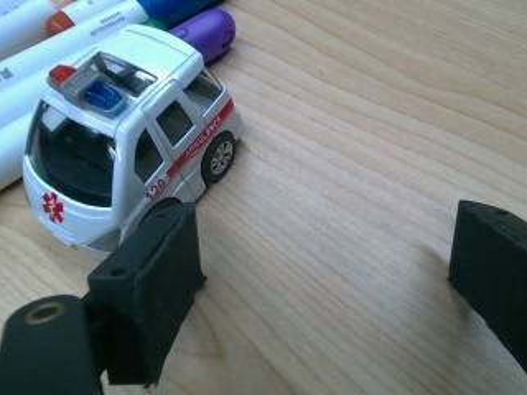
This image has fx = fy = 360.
<question>longest dimension the small white toy ambulance
Answer in cm.</question>
<answer>about 6.0 centimeters</answer>
<question>For my lab report, what is the width of the small white toy ambulance, in cm?</question>
<answer>about 4.2 centimeters</answer>
